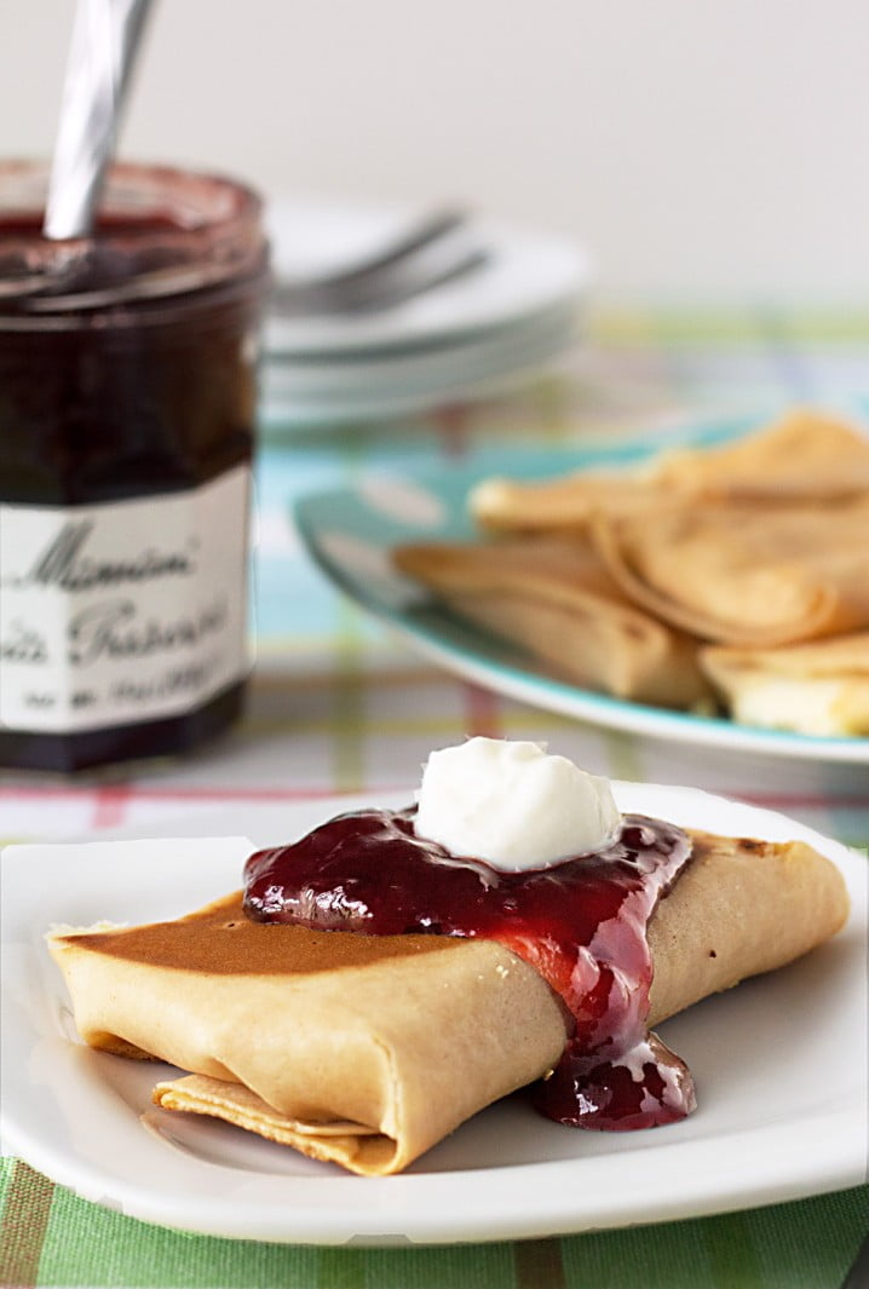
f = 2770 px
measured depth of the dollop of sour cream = 37.6 cm
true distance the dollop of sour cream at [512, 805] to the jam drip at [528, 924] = 1.7 cm
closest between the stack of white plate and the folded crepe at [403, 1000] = the folded crepe
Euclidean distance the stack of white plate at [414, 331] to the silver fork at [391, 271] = 7.1 cm
